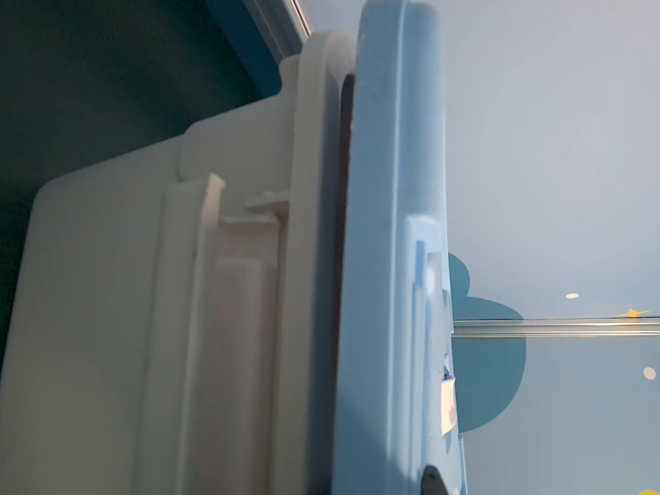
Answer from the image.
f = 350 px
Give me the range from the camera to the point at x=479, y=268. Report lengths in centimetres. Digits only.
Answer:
65.2
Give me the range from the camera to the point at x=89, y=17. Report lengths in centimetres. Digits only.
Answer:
23.3
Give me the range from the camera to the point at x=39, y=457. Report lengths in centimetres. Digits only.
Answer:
15.3
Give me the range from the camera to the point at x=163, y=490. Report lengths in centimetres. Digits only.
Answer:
9.4
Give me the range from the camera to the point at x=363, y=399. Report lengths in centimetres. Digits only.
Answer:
6.5
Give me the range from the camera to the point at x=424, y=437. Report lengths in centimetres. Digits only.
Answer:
6.9
